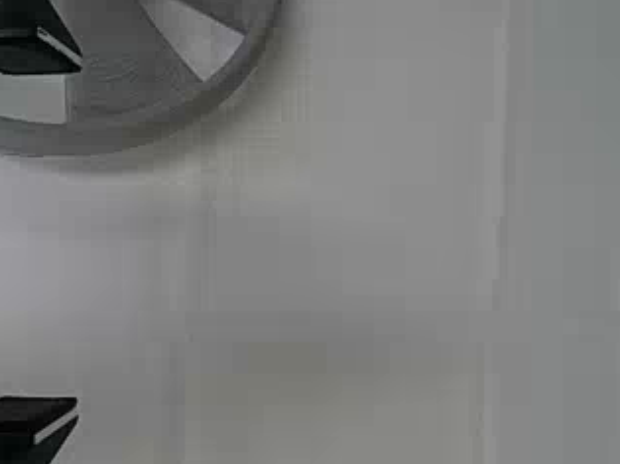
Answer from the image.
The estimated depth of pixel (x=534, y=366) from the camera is forty-three centimetres.
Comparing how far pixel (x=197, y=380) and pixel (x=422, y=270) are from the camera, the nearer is pixel (x=197, y=380).
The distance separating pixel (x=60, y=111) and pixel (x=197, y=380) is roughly twenty-one centimetres.
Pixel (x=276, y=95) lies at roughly thirty-four centimetres from the camera.
